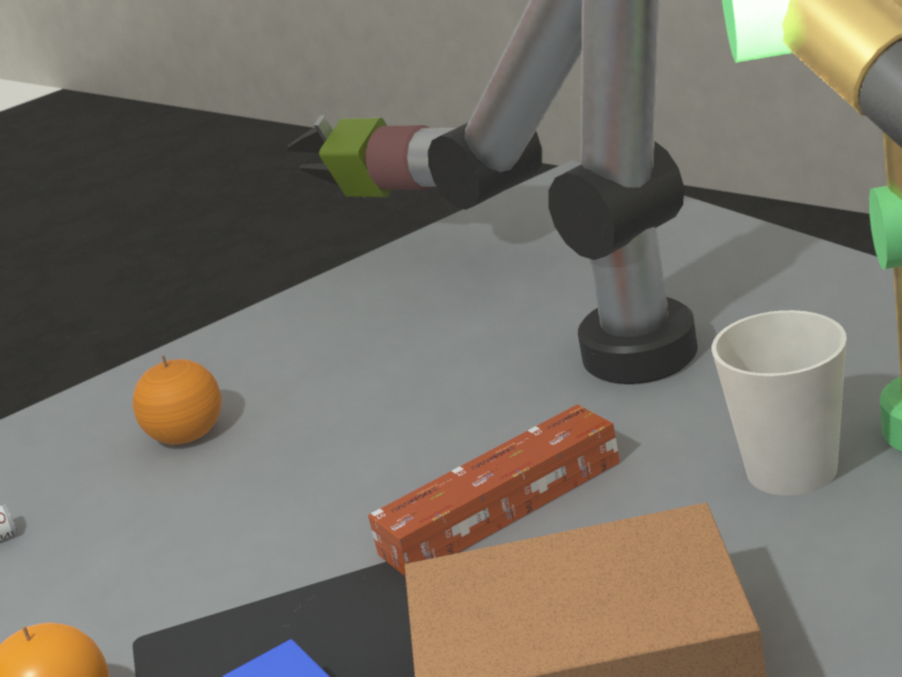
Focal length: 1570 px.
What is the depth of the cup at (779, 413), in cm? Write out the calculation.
Actual size ≈ 12.9 cm
Edges: (779, 311), (779, 494)
Size in pixels = 494 − 311 = 183 px
Depth = focal length × actual size ÷ size in pixels = 1570 × 12.9 ÷ 183 = 110.7 cm
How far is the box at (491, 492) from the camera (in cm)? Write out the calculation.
Actual size ≈ 19.5 cm
Edges: (378, 552), (613, 428)
Size in pixels = √((613 − 378)² + (552 − 428)²) = 266 px
Depth = focal length × actual size ÷ size in pixels = 1570 × 19.5 ÷ 266 = 115.1 cm
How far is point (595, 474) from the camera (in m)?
1.160
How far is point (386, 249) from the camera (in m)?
1.600
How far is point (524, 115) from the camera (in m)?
1.331
